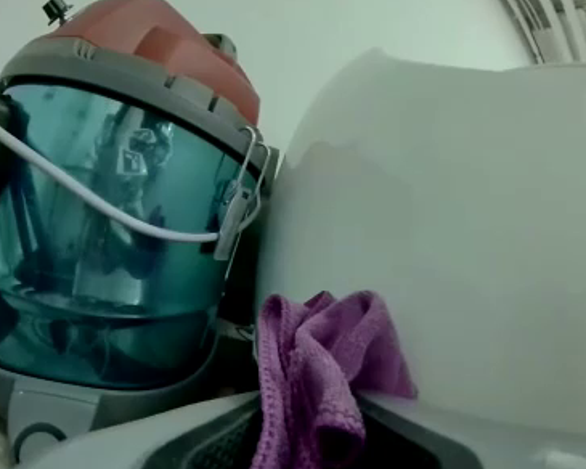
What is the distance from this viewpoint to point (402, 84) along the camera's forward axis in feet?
0.66

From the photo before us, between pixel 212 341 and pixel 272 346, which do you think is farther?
pixel 212 341

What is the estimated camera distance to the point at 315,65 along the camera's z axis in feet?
2.13

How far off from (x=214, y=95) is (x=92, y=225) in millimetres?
134

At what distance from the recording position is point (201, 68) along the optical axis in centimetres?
20.0

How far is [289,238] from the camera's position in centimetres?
27.5

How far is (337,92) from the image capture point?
1.008 feet

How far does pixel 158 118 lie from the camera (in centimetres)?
15.1

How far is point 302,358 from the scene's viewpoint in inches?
3.53

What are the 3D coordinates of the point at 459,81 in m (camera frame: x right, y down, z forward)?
(0.123, -0.123, 0.150)

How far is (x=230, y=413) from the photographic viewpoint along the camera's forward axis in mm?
75

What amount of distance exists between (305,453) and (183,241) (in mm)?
165

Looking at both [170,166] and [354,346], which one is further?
[170,166]

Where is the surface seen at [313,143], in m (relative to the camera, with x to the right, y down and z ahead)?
(0.025, -0.114, 0.299)

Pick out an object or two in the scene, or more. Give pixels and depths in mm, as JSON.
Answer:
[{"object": "purple cloth", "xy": [315, 461], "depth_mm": 65}]

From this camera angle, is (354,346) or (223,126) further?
(223,126)

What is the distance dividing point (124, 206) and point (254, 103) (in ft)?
0.67
